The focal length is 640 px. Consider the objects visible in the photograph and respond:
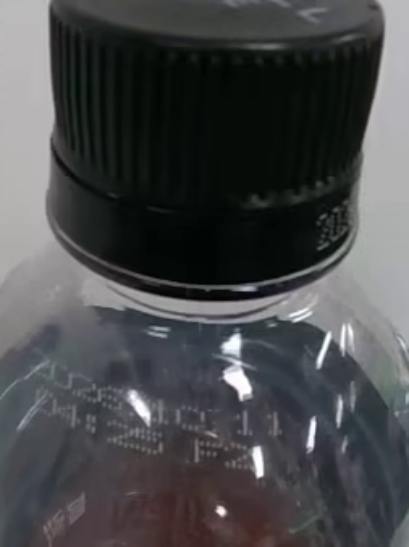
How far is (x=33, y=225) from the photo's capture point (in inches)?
8.46

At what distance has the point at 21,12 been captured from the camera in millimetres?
181

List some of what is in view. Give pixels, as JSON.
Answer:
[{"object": "black cap", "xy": [214, 102]}]

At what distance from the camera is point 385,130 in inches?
11.21

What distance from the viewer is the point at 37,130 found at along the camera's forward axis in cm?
20.0

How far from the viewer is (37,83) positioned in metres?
0.19
